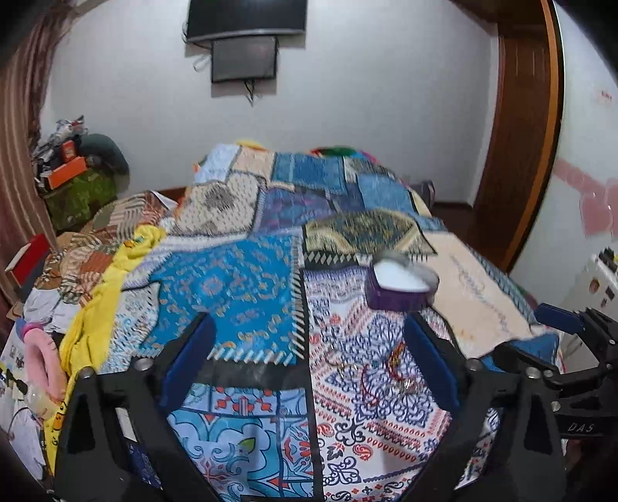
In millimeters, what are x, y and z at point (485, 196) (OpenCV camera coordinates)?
(1640, -488, 1739)

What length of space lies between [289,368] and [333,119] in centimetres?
155.5

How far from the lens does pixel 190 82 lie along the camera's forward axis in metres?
1.079

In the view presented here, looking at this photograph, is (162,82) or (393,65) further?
(393,65)

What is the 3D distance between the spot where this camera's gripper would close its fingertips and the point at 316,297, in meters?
0.166

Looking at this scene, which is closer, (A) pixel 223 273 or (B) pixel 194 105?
(A) pixel 223 273

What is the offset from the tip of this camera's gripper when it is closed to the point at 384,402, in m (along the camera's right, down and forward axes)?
(0.070, 0.107, 0.048)

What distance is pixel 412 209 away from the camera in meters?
0.760

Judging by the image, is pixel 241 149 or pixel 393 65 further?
pixel 393 65

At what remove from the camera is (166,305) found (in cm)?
29.7

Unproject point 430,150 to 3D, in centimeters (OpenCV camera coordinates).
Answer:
(98.5, -80.5, 163.5)

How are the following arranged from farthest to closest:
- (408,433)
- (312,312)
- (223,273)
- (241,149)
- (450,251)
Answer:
(241,149), (450,251), (223,273), (312,312), (408,433)

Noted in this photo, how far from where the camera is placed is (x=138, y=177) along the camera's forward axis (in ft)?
4.366

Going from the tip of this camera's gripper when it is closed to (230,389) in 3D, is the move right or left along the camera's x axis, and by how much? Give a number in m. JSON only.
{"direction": "left", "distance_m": 0.076}

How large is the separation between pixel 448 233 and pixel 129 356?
0.607 m

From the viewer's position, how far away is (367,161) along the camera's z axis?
33.78 inches

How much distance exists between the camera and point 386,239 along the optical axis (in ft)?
1.347

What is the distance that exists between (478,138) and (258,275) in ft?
7.571

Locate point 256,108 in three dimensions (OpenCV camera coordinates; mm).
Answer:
(-337, -883, 1285)

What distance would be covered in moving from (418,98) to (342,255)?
5.516 ft

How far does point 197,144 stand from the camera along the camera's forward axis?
1.330 metres

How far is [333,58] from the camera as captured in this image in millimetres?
1156

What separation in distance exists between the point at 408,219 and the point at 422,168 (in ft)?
5.167

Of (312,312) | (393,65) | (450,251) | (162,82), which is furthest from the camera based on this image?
(393,65)

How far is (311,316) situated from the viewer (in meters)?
0.268

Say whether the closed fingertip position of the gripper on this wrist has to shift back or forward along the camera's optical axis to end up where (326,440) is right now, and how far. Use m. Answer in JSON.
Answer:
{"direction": "forward", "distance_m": 0.020}

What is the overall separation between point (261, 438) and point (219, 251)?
0.294 meters
